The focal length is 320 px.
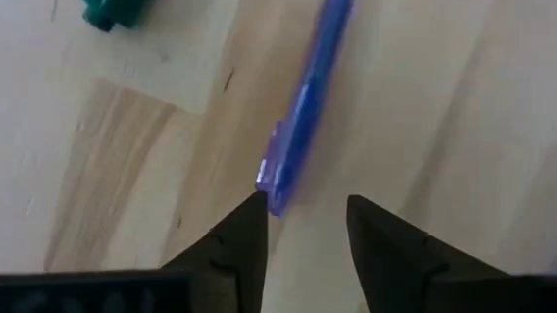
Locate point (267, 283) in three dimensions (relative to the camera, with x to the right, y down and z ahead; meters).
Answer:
(-0.005, 0.053, 0.133)

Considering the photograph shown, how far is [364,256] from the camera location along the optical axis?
88mm

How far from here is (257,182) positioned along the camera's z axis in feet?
0.40

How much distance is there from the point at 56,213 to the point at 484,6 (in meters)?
0.18

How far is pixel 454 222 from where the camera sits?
13.0 cm

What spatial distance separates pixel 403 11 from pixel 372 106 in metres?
0.04

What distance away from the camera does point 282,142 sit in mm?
116

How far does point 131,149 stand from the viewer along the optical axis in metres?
0.12

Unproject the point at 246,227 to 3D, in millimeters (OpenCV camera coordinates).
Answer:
(-8, 17, 78)

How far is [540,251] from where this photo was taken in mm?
134

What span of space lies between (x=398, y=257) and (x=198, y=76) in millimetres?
88

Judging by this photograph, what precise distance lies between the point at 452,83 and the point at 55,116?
0.15 meters

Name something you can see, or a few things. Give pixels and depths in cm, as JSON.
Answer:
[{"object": "dark green marker", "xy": [114, 1], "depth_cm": 9.5}, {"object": "purple marker", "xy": [304, 105], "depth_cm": 11.2}]

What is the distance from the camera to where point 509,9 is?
4.43 inches

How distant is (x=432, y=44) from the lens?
4.50 inches
